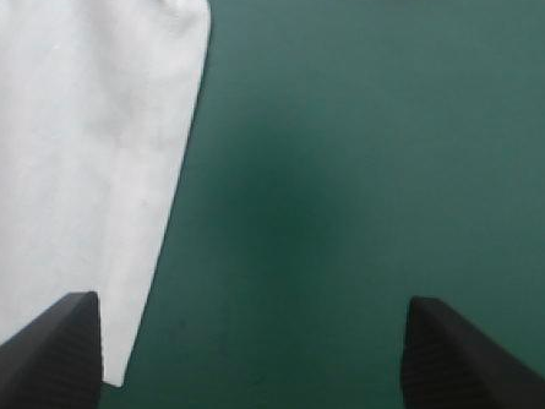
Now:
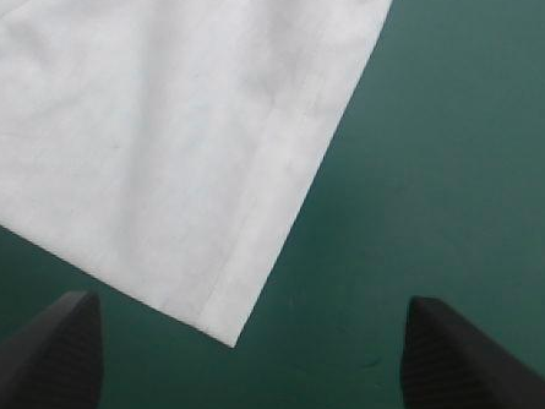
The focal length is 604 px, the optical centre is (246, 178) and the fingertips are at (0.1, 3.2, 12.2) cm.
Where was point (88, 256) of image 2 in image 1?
out of view
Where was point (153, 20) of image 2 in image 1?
out of view
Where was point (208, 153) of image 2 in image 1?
[65, 201]
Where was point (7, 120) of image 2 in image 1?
out of view
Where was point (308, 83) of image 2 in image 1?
[146, 120]
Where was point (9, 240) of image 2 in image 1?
out of view
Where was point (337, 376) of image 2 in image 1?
[226, 399]
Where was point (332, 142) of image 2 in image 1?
[182, 172]
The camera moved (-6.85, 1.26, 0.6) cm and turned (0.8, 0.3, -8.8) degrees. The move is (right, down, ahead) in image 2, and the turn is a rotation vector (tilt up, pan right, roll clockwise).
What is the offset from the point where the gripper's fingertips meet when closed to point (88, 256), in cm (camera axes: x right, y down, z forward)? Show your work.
Same point in image 1: out of view, so can't triangulate
Depth ~ 27.8 cm
Right of the camera = (x - centre x) * depth / focal length = (88 - 246) * 27.8 / 604 = -7.3 cm
Down from the camera = (y - centre y) * depth / focal length = (256 - 178) * 27.8 / 604 = 3.6 cm
From the fingertips = (right, down, depth) - fingertips = (-7.3, 3.6, 27.8) - (0.1, 3.2, 12.2) = (-7.4, 0.4, 15.6) cm
If I closed now, would that point be between the fingertips? no
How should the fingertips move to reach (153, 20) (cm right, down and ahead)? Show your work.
Same point in image 1: out of view, so can't triangulate
Depth ~ 26.7 cm
Right of the camera = (x - centre x) * depth / focal length = (153 - 246) * 26.7 / 604 = -4.1 cm
Down from the camera = (y - centre y) * depth / focal length = (20 - 178) * 26.7 / 604 = -7.0 cm
From the fingertips = (right, down, depth) - fingertips = (-4.1, -7.0, 26.7) - (0.1, 3.2, 12.2) = (-4.2, -10.2, 14.5) cm
If I closed now, would that point be between the fingertips? no
